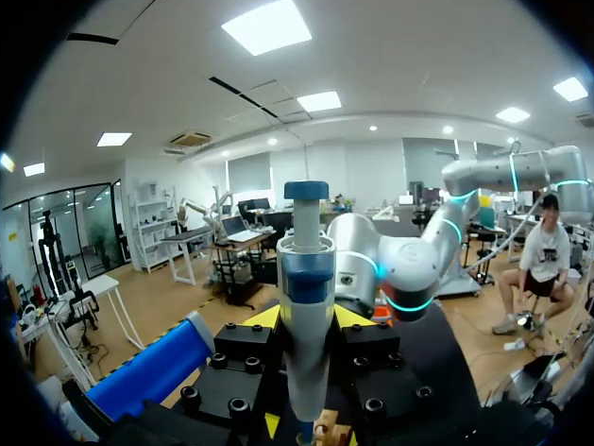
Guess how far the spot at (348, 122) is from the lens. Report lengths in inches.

approx. 136.5 in

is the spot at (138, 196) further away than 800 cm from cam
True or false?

false

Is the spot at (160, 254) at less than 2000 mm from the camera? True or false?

false

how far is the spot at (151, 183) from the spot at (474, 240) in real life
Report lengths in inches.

approx. 294.8 in

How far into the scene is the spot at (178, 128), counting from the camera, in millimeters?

approx. 2830 mm

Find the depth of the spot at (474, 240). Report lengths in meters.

approx. 3.182 m

